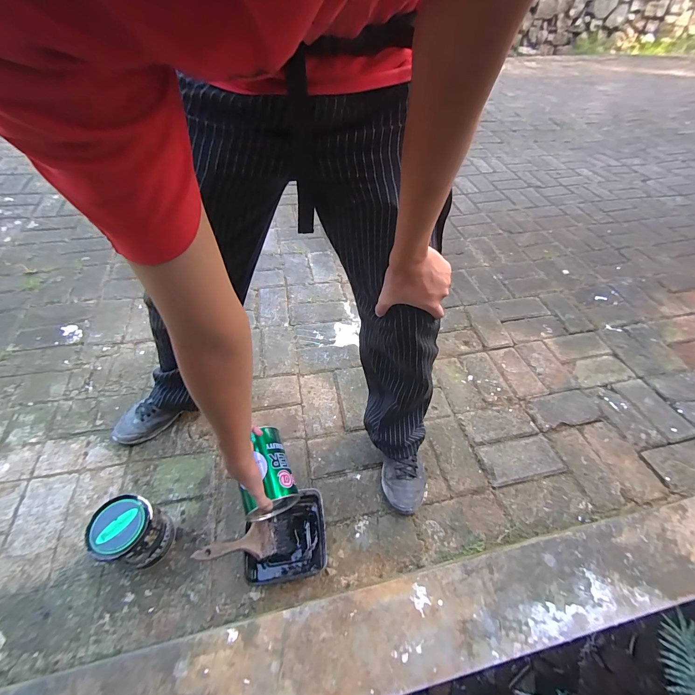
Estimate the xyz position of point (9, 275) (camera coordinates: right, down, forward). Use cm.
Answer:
(-125.9, -26.8, 123.5)

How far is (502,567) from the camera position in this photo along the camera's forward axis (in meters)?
0.553

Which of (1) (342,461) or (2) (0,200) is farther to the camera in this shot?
(2) (0,200)

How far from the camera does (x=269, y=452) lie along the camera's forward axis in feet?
2.045

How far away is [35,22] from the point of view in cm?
11.6

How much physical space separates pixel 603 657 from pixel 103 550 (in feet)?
4.232

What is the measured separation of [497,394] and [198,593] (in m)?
0.894

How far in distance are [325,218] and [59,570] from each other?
2.777ft

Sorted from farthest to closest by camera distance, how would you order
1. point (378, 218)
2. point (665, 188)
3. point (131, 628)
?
point (665, 188) → point (131, 628) → point (378, 218)

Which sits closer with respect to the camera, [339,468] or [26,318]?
[339,468]

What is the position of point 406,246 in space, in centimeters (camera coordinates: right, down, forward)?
(7.1, -12.2, 40.0)

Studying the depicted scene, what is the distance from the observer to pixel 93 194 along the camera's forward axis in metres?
0.182

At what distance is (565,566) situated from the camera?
1.826 ft

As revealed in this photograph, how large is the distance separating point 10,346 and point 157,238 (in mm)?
1205

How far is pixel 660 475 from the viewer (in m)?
0.826

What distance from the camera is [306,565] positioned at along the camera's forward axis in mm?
673

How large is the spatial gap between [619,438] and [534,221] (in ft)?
4.050

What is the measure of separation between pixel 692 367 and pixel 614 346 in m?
0.250

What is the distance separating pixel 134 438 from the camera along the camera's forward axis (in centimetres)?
83.2

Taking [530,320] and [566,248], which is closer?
[530,320]

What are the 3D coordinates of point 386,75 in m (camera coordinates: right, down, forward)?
(0.046, -0.324, 0.395)

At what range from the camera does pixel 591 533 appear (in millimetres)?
591

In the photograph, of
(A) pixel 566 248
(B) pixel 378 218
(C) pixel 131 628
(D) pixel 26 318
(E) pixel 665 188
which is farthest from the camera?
(E) pixel 665 188
